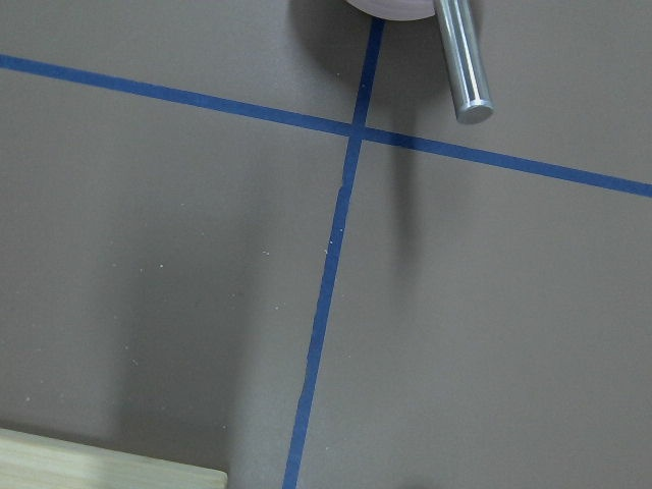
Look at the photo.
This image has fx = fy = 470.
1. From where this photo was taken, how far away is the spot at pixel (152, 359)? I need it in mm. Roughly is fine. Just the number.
350
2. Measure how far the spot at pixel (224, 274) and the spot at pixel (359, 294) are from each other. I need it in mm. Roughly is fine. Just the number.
103
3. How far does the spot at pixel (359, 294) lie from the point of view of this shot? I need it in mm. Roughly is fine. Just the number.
360
